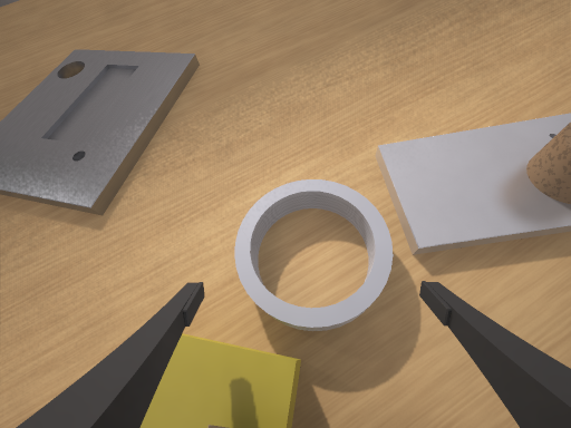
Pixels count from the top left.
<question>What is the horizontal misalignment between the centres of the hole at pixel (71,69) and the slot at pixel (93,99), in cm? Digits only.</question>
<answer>8</answer>
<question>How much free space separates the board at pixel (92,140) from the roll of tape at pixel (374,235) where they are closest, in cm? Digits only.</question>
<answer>13</answer>
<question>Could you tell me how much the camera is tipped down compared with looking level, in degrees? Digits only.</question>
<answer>61</answer>
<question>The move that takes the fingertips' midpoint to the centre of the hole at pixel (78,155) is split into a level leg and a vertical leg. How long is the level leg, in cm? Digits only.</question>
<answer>25</answer>
